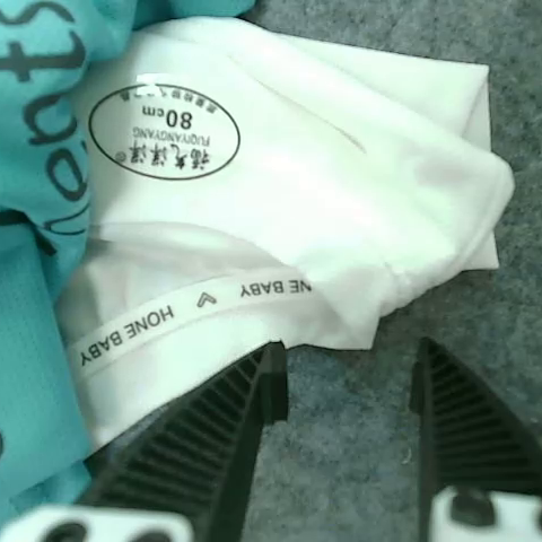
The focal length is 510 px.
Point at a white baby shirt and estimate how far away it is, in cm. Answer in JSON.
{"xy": [295, 215], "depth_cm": 12.1}
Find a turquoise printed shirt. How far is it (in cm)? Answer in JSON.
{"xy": [12, 338], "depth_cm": 11.6}
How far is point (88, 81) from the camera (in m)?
0.113
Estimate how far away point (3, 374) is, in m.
0.115
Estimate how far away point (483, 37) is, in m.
0.140
